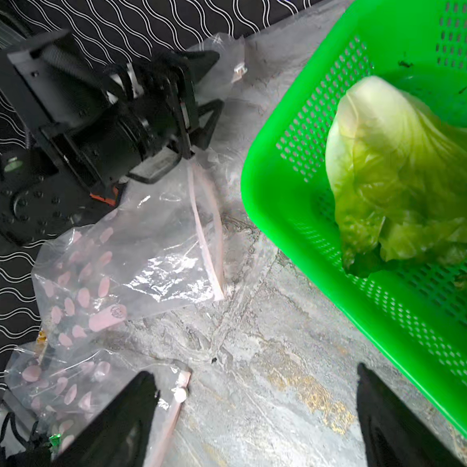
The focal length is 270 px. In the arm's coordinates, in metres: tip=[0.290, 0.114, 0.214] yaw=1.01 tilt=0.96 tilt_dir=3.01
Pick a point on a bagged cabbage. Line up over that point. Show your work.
Bagged cabbage: pixel (429, 182)
Going straight down, the gripper lands at: (366, 364)
Gap right in the picture ≈ 0.075 m
Gap up in the picture ≈ 0.114 m
Picture right, in the arm's axes = (cos(yaw), sin(yaw)) = (cos(1.01), sin(1.01)) = (0.532, 0.847)
Picture up, in the arm's axes = (-sin(yaw), cos(yaw)) = (-0.847, 0.532)
Move = gap right * picture right + gap up * picture up = 0.075 * (0.532, 0.847) + 0.114 * (-0.847, 0.532) = (-0.057, 0.124) m
Goal = tip + move = (0.290, 0.114) + (-0.057, 0.124) = (0.233, 0.238) m
Length of the move = sqrt((-0.057)^2 + 0.124^2) = 0.136 m
Already lined up (within 0.02 m)? 0.136 >= 0.02, so no
